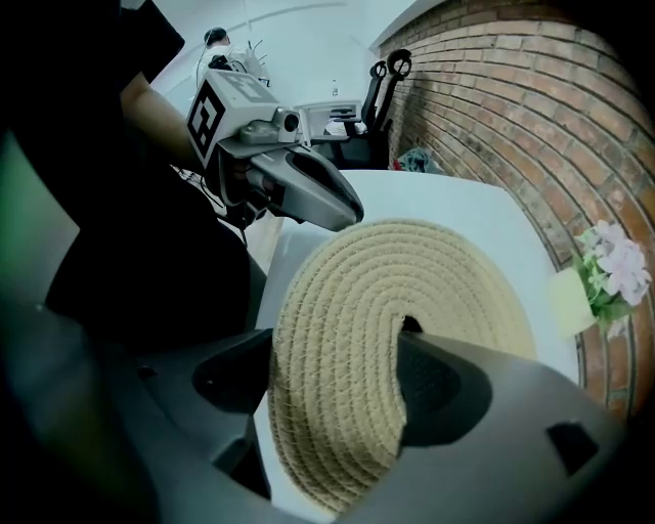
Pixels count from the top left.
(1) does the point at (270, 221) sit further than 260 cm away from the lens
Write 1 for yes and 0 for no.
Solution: 0
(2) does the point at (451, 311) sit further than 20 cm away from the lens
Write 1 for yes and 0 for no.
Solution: 0
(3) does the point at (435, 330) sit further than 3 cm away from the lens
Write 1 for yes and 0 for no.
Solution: 1
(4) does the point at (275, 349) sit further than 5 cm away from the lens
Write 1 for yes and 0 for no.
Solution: 1
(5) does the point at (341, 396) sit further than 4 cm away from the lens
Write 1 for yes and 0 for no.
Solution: 1
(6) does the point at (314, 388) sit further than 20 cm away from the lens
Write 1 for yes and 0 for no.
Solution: 0
